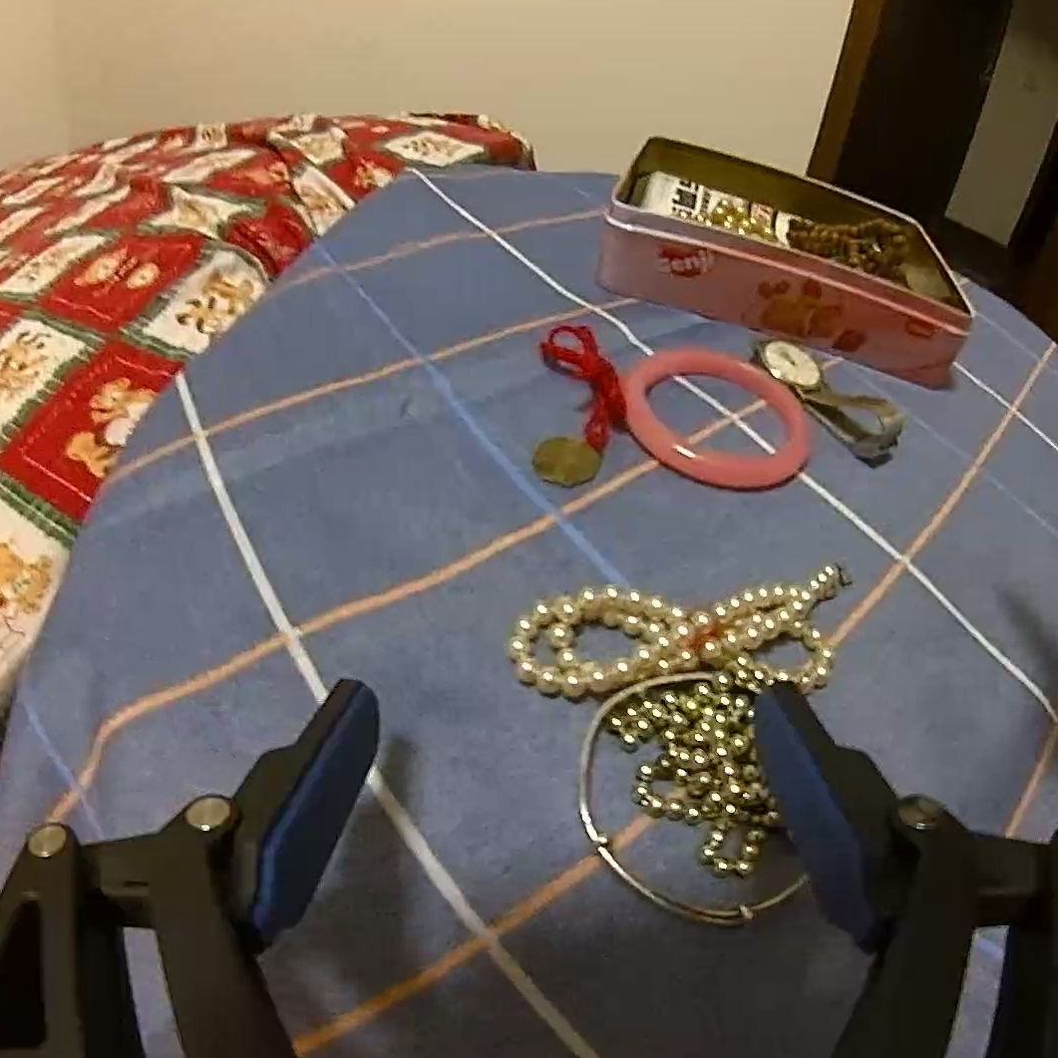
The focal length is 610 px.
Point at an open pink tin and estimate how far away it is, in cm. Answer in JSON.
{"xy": [780, 300], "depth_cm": 26.9}
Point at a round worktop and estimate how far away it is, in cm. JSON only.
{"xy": [401, 549], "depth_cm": 17.4}
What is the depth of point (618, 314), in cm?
27.5
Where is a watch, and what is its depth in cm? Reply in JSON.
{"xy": [820, 390], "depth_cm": 24.9}
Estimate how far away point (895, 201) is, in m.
2.36
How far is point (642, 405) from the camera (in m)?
0.23
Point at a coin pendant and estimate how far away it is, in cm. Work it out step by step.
Location: (565, 457)
Endpoints: (531, 453), (599, 469)
Size in pixels = sqrt((599 - 531)^2 + (469 - 453)^2) = 70 px
Actual size: about 2.4 cm
Distance from the camera = focal length * actual size / size in pixels = 610 * 2.4 / 70 = 20.9 cm
